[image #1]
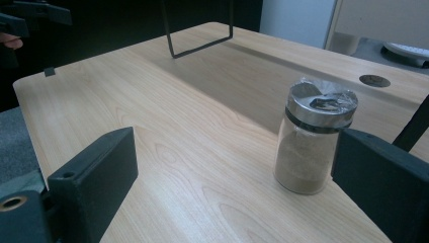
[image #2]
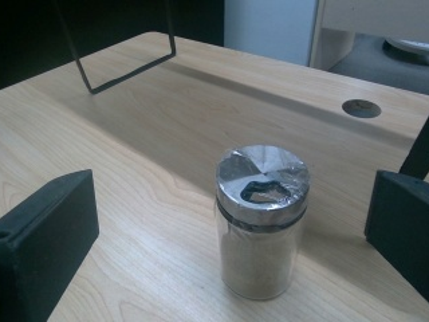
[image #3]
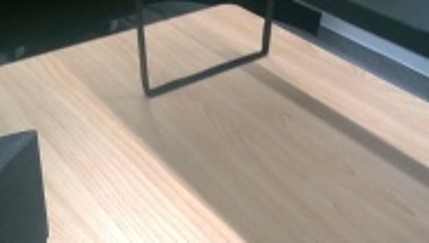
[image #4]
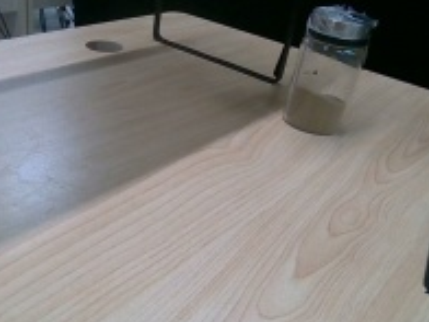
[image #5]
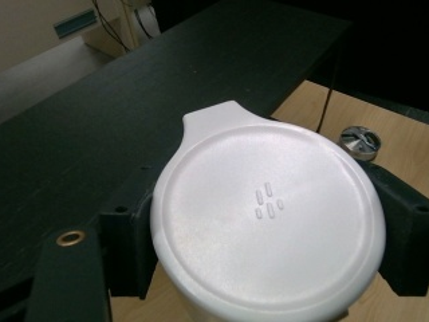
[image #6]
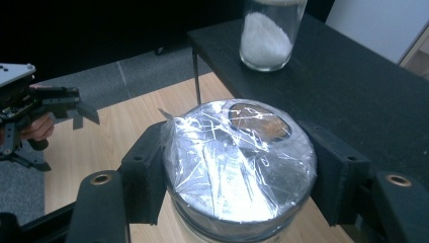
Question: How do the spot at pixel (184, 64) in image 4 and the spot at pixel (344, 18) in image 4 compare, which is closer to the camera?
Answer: the spot at pixel (344, 18) in image 4

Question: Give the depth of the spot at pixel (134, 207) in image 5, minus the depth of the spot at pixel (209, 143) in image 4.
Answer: -409 mm

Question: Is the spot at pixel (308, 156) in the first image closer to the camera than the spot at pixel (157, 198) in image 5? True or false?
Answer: false

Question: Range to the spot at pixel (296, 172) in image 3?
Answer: 550 mm

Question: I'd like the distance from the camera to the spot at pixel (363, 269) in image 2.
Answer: 271 mm

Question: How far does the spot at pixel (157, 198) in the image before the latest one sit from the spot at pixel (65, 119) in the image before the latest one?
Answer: 221 mm

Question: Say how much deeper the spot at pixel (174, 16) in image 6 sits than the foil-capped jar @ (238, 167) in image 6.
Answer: 859 mm

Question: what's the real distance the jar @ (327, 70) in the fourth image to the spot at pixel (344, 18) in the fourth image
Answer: 52 mm

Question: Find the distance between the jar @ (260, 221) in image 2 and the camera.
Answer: 193 mm

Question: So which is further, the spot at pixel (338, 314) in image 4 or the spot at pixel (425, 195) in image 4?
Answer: the spot at pixel (425, 195) in image 4

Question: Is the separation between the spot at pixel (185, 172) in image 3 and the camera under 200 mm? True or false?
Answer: false

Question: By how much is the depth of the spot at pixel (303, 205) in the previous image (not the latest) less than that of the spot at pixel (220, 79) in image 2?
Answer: 515 mm

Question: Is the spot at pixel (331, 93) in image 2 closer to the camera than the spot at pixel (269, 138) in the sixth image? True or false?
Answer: false

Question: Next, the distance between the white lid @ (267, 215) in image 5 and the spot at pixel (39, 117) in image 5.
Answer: 260 mm

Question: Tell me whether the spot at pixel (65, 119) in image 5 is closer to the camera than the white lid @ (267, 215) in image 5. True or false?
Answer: false

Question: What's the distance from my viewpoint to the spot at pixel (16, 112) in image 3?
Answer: 629 mm

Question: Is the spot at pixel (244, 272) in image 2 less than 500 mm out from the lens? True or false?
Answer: true

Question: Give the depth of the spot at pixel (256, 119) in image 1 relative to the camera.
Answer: 393 mm

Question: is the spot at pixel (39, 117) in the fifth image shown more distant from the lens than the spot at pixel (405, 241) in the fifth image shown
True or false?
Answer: true

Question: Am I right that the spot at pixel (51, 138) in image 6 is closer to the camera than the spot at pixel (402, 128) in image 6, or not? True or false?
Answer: false

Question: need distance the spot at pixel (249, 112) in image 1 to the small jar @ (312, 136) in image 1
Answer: 209 mm

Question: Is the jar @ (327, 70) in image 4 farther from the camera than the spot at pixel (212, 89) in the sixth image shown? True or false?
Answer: false

